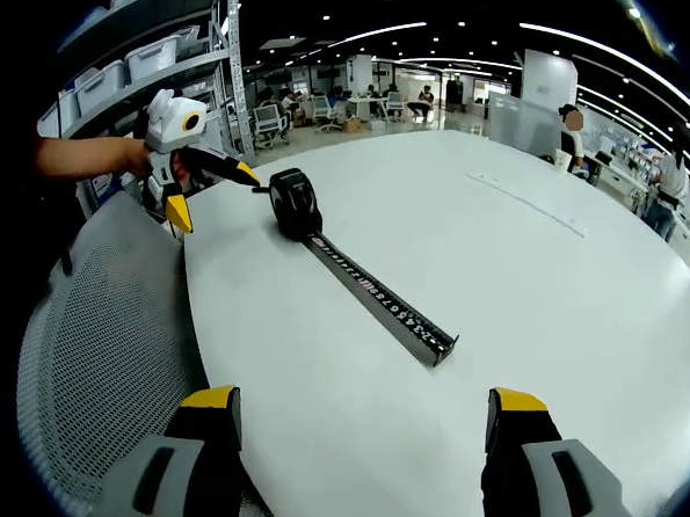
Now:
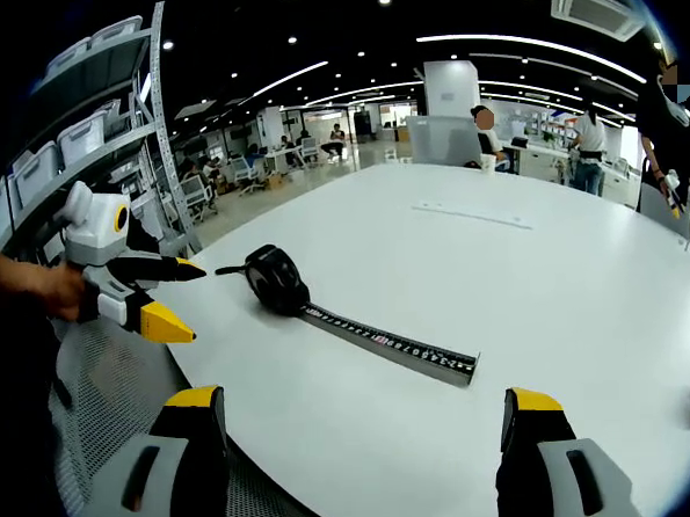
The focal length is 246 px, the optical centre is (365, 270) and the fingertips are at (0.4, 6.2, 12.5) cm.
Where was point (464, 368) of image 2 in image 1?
[436, 345]
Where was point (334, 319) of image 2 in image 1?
[334, 252]
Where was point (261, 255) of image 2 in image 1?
[283, 176]
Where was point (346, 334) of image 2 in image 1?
[337, 270]
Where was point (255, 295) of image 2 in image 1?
[274, 214]
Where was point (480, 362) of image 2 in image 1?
[457, 345]
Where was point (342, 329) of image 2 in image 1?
[336, 264]
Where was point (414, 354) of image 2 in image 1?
[392, 310]
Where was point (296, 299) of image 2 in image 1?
[306, 225]
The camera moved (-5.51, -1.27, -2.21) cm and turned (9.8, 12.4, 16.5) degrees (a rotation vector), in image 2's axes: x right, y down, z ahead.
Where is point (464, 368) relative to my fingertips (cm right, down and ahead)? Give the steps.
In image 1: (436, 345)
Lens distortion: too large to triangulate
Depth by eye ≈ 20.0 cm
Right of the camera ≈ 9.1 cm
Down from the camera ≈ 9.0 cm
From the fingertips = (right, down, depth) − fingertips = (9.1, 9.0, 20.0) − (0.4, 6.2, 12.5) = (8.7, 2.8, 7.5) cm
Between the fingers? no
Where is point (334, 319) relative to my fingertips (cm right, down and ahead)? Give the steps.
In image 1: (334, 252)
Lens distortion: small
Without the rotation = (334, 252) rotated by (-9.8, -12.4, -16.5) degrees = (280, 312)
Parallax in x = 280 − 334 = -54 px
Pixels from centre = 280 − 365 = -85 px
Depth = (focal length × move right − pixels from centre × move ahead) ÷ parallax = (246 × (-5.51) − (-85) × (-2.21)) ÷ (-54) = (-1355.46 − 187.85) ÷ (-54) = -1543.31 ÷ (-54) = 28.6 cm
Right of the camera ≈ -3.6 cm
Down from the camera ≈ 5.9 cm
From the fingertips = (right, down, depth) − fingertips = (-3.6, 5.9, 28.6) − (0.4, 6.2, 12.5) = (-4.0, -0.3, 16.1) cm
Between the fingers? no
